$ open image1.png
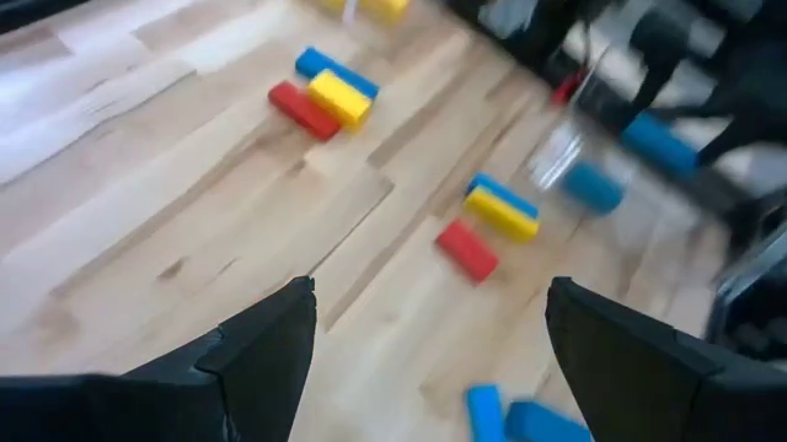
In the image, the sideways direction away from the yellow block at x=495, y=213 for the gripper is left.
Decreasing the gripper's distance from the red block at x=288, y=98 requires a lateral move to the left.
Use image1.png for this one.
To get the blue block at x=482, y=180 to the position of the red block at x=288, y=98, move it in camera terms 19.9 centimetres to the left, 8.1 centimetres up and 1.1 centimetres back.
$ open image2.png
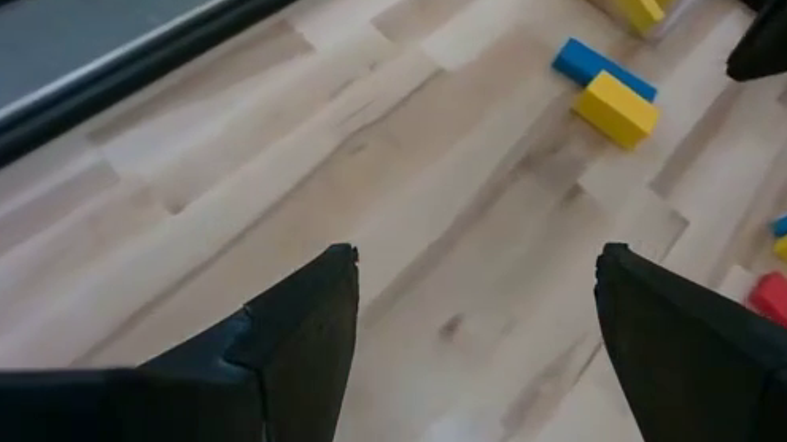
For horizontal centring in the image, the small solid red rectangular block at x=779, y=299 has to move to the left.
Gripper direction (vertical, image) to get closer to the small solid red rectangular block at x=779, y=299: down.
